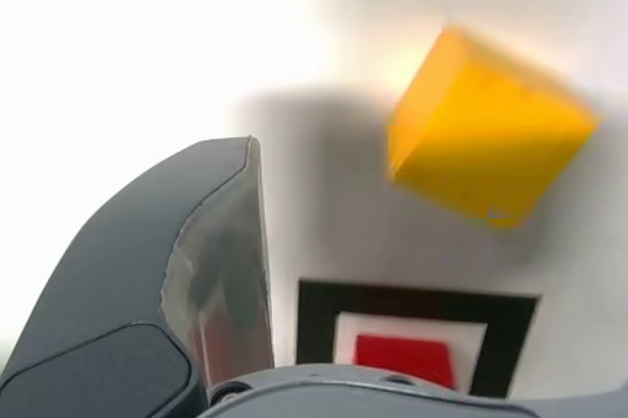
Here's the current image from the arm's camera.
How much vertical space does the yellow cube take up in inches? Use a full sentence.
As it sits, the yellow cube is 1.6 inches tall.
